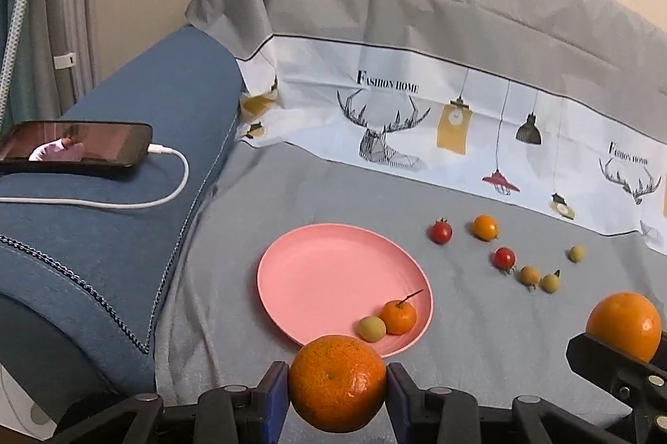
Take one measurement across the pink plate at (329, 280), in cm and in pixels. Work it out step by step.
Actual size ~ 20.2 cm
Edges: (257, 273), (433, 302)
Apparent size = sqrt((433 - 257)**2 + (302 - 273)**2) = 178 px
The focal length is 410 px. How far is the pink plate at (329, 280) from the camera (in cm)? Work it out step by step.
Depth = focal length * actual size / apparent size = 410 * 20.2 / 178 = 46.5 cm
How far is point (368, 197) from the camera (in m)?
0.621
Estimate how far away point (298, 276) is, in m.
0.470
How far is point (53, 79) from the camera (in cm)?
63.8
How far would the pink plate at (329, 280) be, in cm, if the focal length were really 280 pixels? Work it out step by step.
Depth = focal length * actual size / apparent size = 280 * 20.2 / 178 = 31.8 cm
